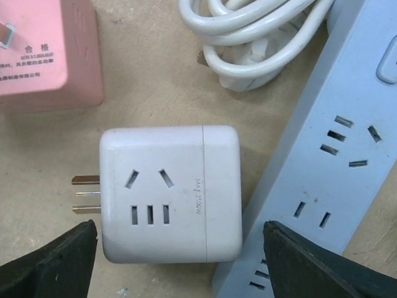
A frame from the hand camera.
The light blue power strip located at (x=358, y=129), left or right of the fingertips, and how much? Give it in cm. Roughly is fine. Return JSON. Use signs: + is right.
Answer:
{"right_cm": 7}
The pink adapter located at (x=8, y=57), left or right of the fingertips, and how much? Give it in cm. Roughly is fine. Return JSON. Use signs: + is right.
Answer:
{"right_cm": -7}
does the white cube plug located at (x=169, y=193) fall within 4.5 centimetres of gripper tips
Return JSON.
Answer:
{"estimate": true}
